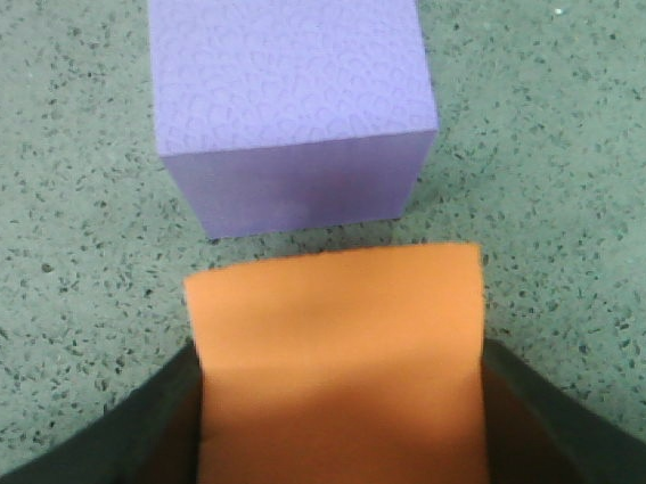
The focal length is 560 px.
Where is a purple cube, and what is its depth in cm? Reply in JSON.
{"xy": [297, 120], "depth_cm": 11.9}
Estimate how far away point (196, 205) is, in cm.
14.5
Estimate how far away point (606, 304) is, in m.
0.172
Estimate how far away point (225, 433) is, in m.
0.102
